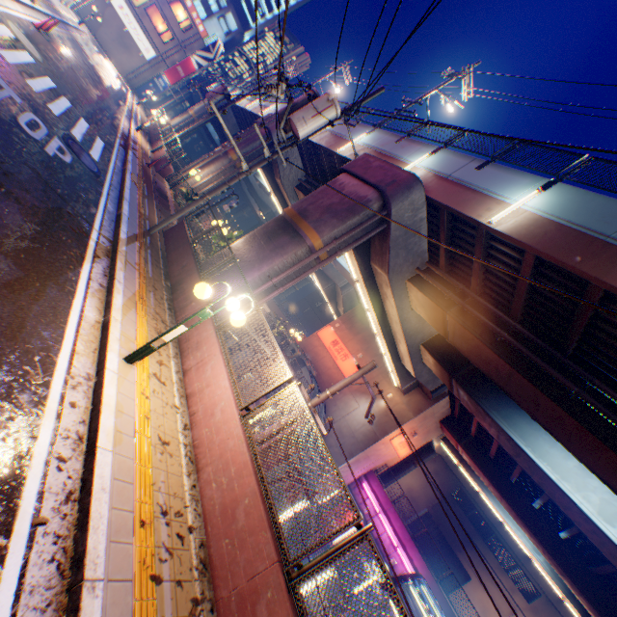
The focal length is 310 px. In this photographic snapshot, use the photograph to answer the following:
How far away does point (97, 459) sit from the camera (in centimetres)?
373

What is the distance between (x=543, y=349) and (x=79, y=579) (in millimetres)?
11769

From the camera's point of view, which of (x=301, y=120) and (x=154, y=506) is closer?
(x=154, y=506)

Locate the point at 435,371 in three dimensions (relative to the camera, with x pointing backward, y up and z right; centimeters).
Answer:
(-1805, -369, 742)

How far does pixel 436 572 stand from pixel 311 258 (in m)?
44.4

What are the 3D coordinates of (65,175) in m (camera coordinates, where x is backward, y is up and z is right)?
(-7.94, 3.41, -6.26)

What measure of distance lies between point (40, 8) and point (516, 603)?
60540 mm

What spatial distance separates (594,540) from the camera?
1176 cm

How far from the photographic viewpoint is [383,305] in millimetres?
16547

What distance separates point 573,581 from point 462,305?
1896 centimetres

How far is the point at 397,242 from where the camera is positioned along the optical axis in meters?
12.3

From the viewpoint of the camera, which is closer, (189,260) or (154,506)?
(154,506)

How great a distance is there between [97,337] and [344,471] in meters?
22.7

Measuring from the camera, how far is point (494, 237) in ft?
33.1

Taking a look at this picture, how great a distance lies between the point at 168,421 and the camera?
548 cm

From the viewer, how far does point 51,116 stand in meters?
9.49

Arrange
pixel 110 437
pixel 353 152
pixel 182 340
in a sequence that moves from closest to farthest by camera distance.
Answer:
1. pixel 110 437
2. pixel 182 340
3. pixel 353 152

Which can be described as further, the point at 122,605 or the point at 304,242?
the point at 304,242

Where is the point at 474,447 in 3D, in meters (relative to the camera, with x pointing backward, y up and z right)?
(-23.14, -10.45, 12.47)

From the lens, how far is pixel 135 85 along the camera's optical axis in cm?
4222

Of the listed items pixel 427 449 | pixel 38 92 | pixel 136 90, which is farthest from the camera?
pixel 136 90

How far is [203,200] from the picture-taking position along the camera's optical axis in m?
11.1

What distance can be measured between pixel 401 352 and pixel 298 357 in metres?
8.58
